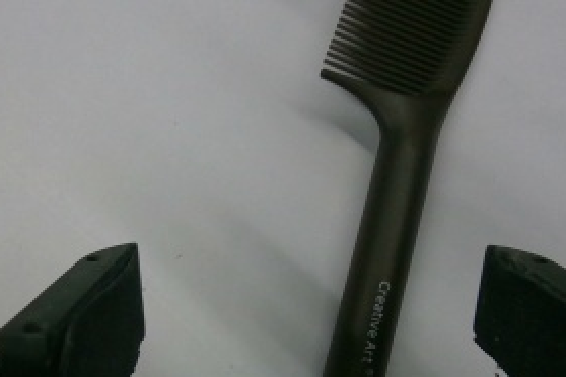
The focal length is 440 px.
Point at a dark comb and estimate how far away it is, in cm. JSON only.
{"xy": [400, 43], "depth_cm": 15.5}
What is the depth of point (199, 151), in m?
0.164
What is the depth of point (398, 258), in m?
0.143
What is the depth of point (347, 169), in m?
0.159
